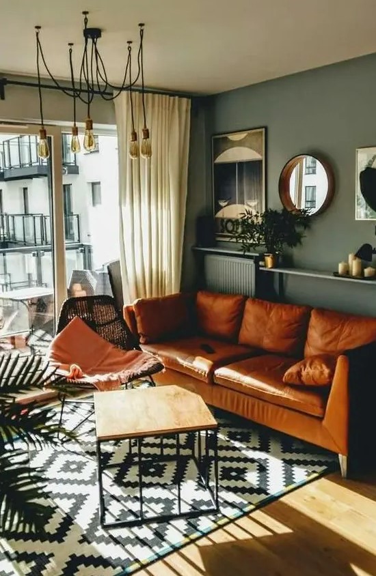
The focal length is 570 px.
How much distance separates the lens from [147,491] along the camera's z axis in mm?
3230

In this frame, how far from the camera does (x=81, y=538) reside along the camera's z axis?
279cm

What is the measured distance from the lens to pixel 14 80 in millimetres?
4305

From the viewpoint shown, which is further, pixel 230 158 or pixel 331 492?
pixel 230 158

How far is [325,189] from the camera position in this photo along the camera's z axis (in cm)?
437

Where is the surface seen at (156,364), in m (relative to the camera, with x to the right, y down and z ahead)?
(-0.22, 0.54, 4.00)

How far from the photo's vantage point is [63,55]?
149 inches

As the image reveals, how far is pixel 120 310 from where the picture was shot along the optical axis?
4980mm

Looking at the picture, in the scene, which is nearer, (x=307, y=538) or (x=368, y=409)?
(x=307, y=538)

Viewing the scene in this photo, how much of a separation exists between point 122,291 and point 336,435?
2.50 meters

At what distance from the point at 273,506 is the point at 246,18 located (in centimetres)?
262

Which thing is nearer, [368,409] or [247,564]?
[247,564]

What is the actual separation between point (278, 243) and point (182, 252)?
1063 mm

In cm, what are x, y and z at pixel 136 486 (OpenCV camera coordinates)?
(-30, 114, 329)

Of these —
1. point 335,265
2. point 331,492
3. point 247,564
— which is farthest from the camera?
point 335,265

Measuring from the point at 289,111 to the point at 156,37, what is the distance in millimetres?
1559

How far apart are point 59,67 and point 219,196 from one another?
1886 millimetres

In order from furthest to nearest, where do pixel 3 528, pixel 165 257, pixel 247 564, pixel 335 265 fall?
pixel 165 257 → pixel 335 265 → pixel 247 564 → pixel 3 528

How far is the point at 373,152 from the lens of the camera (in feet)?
13.1

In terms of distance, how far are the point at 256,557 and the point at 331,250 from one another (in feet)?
8.06

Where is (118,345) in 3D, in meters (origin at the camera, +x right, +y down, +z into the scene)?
(-0.55, 0.46, 4.54)

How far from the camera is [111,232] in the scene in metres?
5.25

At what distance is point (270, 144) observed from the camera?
480 cm
